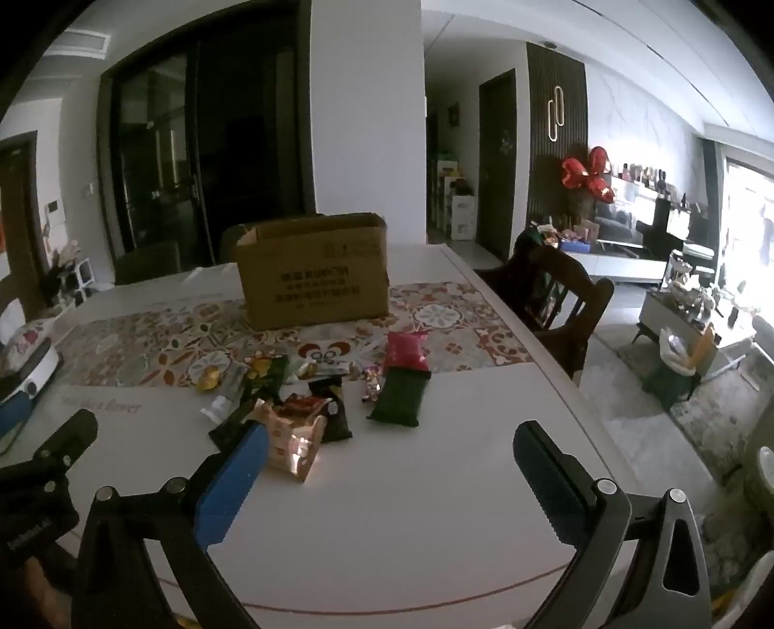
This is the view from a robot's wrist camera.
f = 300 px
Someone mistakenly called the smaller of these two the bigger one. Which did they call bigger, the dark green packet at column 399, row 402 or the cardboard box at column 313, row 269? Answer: the dark green packet
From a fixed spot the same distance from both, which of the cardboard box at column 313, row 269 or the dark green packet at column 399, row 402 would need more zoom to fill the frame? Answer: the dark green packet
